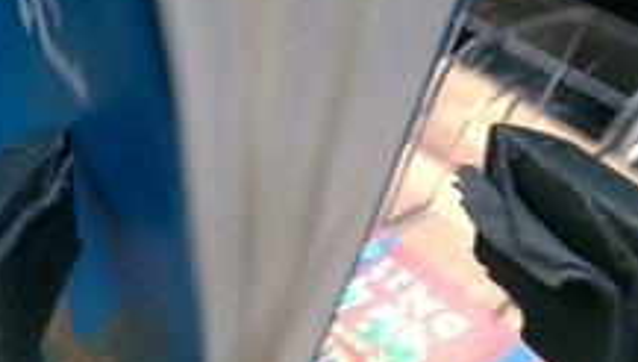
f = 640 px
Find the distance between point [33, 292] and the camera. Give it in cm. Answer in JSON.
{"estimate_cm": 7.4}
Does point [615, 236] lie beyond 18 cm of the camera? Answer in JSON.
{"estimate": false}
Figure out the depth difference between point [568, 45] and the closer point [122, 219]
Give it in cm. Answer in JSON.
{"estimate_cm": 33.4}
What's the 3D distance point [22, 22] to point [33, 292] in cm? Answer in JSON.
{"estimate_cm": 5.0}
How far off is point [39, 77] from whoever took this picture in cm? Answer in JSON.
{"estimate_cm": 10.4}
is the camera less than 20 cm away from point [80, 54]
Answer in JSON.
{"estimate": true}
